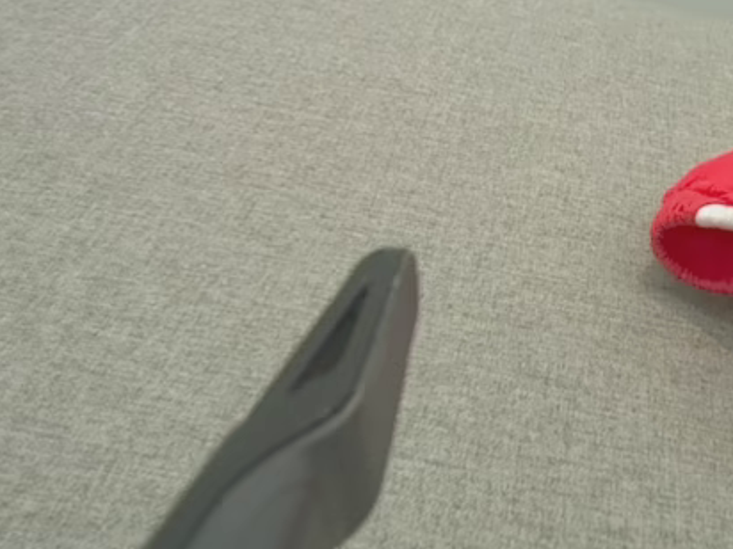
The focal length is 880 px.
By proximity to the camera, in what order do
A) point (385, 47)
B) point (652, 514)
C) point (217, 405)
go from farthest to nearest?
point (385, 47)
point (217, 405)
point (652, 514)

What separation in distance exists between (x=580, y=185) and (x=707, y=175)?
5.2 centimetres

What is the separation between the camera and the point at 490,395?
0.211m

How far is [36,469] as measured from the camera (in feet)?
0.664

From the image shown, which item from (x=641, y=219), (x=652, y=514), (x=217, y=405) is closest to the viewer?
(x=652, y=514)

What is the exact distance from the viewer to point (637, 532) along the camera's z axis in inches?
7.31

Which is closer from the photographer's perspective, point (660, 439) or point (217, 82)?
point (660, 439)

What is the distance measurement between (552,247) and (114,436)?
0.122 meters

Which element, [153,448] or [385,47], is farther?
[385,47]

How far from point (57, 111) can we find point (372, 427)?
9.31 inches

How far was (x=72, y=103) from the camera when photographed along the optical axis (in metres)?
0.298

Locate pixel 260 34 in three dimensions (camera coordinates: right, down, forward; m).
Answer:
(-0.038, -0.089, 0.333)

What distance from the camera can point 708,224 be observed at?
0.692 feet

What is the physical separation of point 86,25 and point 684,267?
0.234 meters

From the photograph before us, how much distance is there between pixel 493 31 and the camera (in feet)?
1.139

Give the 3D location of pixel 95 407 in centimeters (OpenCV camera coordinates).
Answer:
(-5.9, 2.9, 21.2)

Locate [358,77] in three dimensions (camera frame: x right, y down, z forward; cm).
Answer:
(-0.2, -7.0, 31.3)

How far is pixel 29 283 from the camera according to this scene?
9.44 inches

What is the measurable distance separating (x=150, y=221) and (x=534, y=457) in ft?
0.411

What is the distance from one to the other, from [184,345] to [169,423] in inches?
0.87

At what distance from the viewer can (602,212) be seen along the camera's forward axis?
25.9 cm

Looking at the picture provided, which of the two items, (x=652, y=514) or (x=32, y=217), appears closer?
(x=652, y=514)

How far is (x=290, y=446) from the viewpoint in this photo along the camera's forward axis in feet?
0.267
